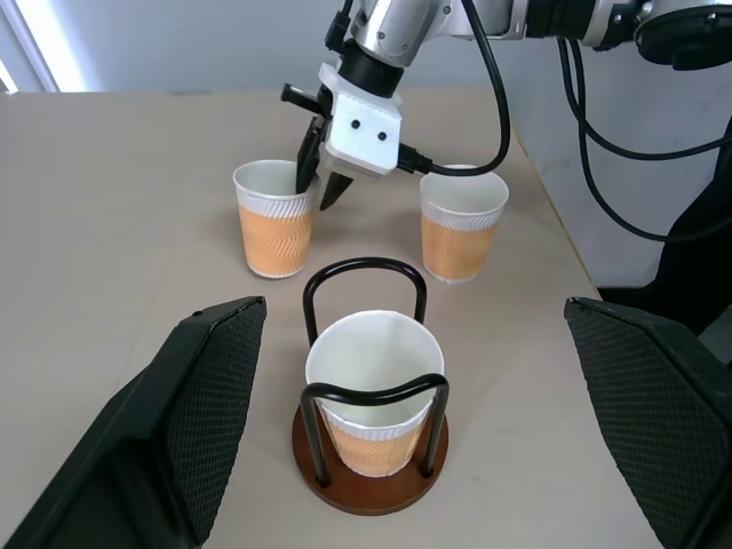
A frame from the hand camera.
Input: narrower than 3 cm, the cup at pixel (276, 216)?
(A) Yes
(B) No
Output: B
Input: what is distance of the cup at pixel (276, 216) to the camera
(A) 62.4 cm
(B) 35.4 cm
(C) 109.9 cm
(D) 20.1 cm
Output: B
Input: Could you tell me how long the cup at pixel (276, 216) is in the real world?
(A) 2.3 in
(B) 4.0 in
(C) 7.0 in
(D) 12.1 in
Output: B
